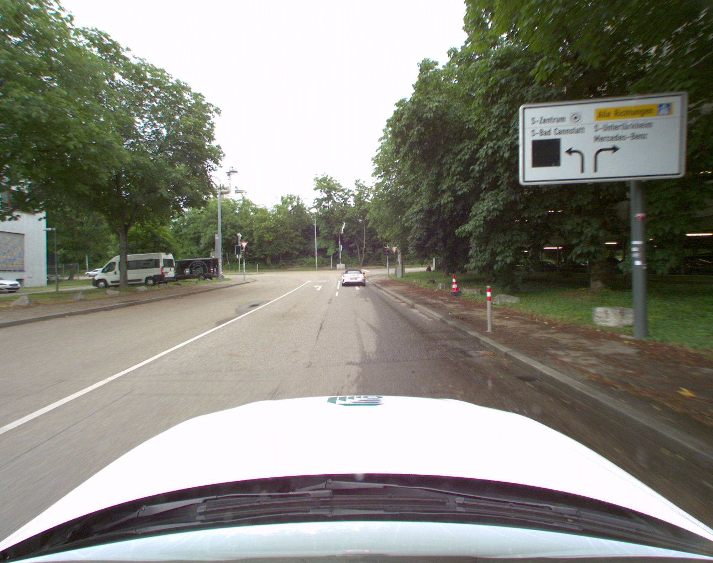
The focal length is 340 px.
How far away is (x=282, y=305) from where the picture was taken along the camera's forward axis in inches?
565

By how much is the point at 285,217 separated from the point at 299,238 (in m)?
5.53

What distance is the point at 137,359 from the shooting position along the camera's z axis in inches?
229

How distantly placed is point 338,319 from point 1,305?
1313cm

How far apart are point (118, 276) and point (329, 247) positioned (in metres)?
40.2

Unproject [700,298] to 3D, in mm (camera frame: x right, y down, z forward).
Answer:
(8399, 388, 8516)

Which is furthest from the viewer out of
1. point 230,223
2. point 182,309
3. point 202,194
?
point 230,223

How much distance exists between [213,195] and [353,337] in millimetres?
20058

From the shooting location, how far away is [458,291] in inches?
587

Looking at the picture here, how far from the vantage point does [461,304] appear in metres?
12.0

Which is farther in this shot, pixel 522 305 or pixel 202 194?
pixel 202 194

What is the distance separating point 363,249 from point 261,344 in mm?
54899

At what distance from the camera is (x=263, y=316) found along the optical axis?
1093 centimetres

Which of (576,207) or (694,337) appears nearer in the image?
(694,337)

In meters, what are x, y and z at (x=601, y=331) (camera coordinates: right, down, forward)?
(4.77, 0.96, 6.79)

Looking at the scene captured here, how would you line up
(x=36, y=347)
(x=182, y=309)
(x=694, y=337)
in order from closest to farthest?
(x=694, y=337)
(x=36, y=347)
(x=182, y=309)

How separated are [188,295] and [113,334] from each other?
43.1 feet

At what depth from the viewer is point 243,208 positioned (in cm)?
5947

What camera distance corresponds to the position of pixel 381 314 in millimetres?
11020

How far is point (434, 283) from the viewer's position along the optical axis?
844 inches

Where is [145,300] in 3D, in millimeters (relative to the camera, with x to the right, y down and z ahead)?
(-10118, 874, 16132)

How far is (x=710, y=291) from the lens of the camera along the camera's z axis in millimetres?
9570

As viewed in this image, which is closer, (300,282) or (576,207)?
(576,207)
